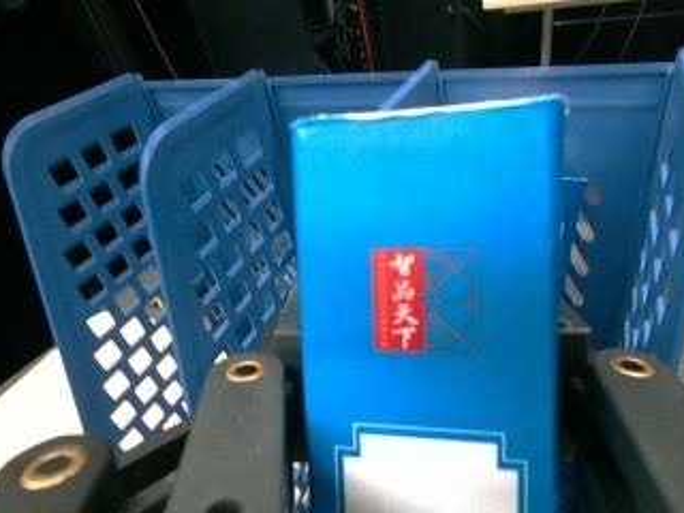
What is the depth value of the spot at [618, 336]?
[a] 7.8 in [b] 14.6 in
[a] 7.8 in
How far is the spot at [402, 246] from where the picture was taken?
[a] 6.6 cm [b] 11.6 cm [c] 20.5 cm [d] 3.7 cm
[a] 6.6 cm
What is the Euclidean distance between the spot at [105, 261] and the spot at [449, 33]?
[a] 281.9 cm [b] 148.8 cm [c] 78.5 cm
[b] 148.8 cm
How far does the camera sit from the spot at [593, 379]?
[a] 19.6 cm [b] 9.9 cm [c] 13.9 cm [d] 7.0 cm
[d] 7.0 cm
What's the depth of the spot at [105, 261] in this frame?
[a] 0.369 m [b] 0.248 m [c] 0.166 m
[b] 0.248 m
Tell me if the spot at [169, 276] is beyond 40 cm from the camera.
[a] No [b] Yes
[a] No
